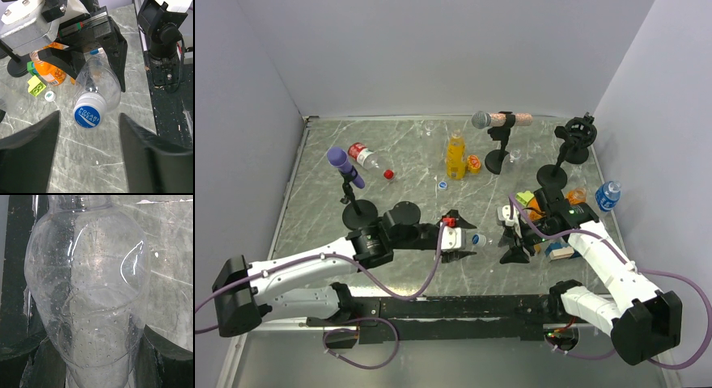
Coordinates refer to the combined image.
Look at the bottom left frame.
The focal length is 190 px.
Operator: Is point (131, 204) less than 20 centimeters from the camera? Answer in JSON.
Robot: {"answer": false}
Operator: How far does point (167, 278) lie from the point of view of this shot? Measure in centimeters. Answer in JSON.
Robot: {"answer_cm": 26.7}
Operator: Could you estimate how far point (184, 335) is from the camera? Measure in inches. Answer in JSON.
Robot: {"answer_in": 10.0}
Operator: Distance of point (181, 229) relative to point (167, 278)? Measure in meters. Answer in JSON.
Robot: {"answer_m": 0.077}
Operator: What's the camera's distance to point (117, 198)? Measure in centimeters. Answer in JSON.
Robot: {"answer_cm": 29.7}
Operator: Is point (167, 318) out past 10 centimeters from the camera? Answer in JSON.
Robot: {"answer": true}
